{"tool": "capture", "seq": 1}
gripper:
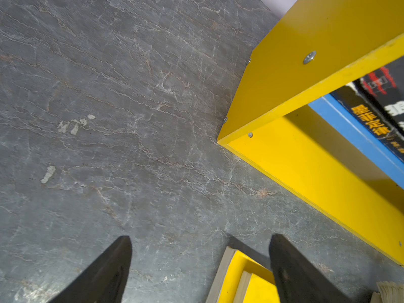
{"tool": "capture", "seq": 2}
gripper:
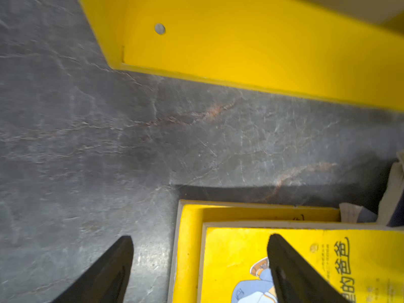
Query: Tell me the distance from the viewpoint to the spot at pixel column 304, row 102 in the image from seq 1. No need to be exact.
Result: 14 centimeters
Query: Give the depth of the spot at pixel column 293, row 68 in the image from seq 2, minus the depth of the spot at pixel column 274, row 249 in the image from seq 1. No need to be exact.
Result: 12 centimeters
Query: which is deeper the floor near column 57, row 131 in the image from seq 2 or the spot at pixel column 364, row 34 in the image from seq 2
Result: the spot at pixel column 364, row 34 in the image from seq 2
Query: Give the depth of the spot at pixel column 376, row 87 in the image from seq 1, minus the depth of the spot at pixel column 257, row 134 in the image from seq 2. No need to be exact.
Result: -8 centimeters
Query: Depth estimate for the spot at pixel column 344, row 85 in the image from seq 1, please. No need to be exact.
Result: 12 centimeters
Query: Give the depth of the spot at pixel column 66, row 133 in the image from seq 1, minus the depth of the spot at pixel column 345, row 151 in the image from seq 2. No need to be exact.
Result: -6 centimeters
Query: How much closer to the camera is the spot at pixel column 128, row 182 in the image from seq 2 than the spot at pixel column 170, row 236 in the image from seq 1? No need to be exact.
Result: 5 centimeters
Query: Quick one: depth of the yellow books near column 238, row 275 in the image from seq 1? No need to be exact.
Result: 21 centimeters
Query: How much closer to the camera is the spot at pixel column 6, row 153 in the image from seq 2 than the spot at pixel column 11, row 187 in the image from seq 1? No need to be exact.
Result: 2 centimeters
